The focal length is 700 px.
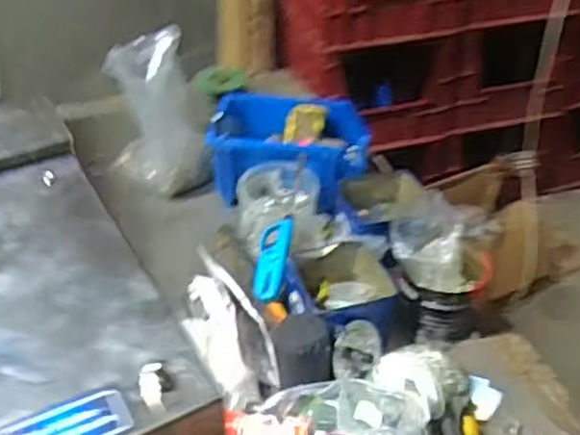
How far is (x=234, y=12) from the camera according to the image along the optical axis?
214.2 centimetres

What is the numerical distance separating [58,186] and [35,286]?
7.9cm

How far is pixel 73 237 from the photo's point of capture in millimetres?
352

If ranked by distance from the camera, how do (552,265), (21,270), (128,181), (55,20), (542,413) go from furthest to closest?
(552,265)
(55,20)
(128,181)
(542,413)
(21,270)

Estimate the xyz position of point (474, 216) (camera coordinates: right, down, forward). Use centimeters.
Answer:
(61.1, -0.5, 232.6)

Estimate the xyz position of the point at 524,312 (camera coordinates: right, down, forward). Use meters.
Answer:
(0.735, 0.297, 2.203)

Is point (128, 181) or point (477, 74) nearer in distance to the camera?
point (128, 181)

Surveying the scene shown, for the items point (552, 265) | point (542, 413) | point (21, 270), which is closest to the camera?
point (21, 270)

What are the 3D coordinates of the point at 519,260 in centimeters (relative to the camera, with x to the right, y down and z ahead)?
(68.8, 12.8, 210.5)

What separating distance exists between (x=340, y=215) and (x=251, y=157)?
0.18 metres

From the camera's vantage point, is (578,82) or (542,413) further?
(578,82)

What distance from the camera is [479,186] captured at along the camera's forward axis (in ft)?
7.64

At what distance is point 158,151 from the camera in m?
1.14

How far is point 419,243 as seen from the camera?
91.5 centimetres

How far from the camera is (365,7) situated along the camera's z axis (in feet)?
6.00

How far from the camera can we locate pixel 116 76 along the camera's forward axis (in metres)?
1.14

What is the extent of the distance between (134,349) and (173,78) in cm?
87.5

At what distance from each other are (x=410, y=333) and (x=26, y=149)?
63.6cm

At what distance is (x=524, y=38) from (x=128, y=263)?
1.88 meters

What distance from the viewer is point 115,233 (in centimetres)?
35.0

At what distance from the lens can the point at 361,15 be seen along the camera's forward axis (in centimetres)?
183.7

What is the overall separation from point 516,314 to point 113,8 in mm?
1575
